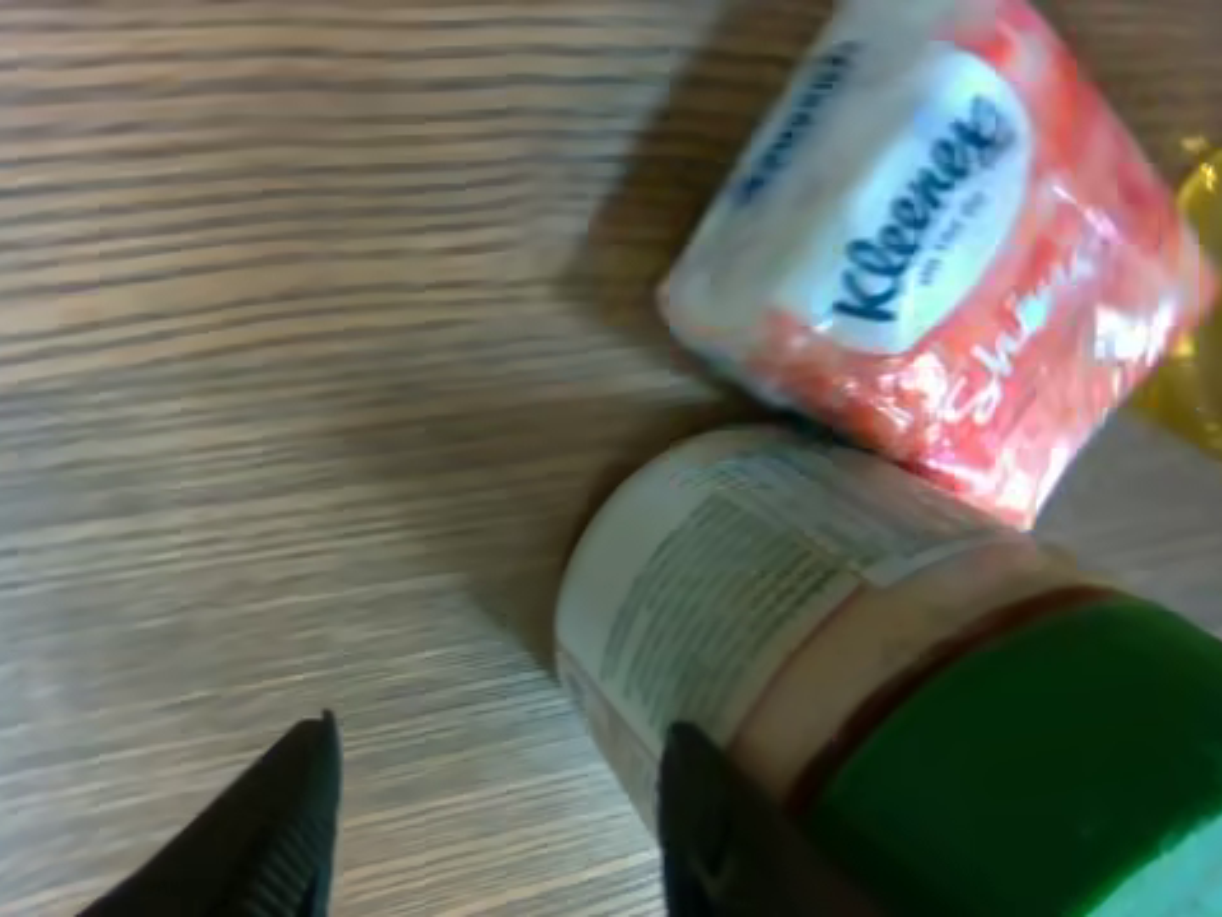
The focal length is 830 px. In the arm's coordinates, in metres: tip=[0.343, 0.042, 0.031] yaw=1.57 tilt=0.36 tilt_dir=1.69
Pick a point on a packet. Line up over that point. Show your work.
Packet: at (940, 281)
Going straight down, the gripper lands at: (407, 582)
Error right in the image ≈ 0.062 m
Error up in the image ≈ 0.049 m
Image right, in the arm's axes = (cos(yaw), sin(yaw)) = (cos(1.57), sin(1.57)) = (0.001, 1.000)
Image up, in the arm's axes = (-sin(yaw), cos(yaw)) = (-1.000, 0.001)
Move = error right × image right + error up × image up = 0.062 × (0.001, 1.000) + 0.049 × (-1.000, 0.001) = (-0.049, 0.062) m
Goal = tip + move = (0.343, 0.042) + (-0.049, 0.062) = (0.294, 0.104) m
Length of the move = √((-0.049)² + 0.062²) = 0.079 m
Already lined up (within 0.02 m)? 0.079 ≥ 0.02, so no
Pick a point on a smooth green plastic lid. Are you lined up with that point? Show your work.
Smooth green plastic lid: at (1085, 778)
Going straight down, the gripper lands at: (407, 582)
Error right in the image ≈ 0.043 m
Error up in the image ≈ 0.014 m (measured parallel to the ground, though from here the point appears below the landing spot)
Image right, in the arm's axes = (cos(yaw), sin(yaw)) = (cos(1.57), sin(1.57)) = (0.001, 1.000)
Image up, in the arm's axes = (-sin(yaw), cos(yaw)) = (-1.000, 0.001)
Move = error right × image right + error up × image up = 0.043 × (0.001, 1.000) + 0.014 × (-1.000, 0.001) = (-0.014, 0.043) m
Goal = tip + move = (0.343, 0.042) + (-0.014, 0.043) = (0.329, 0.085) m
Length of the move = √((-0.014)² + 0.043²) = 0.045 m
Lined up (within 0.02 m)? 0.045 ≥ 0.02, so no
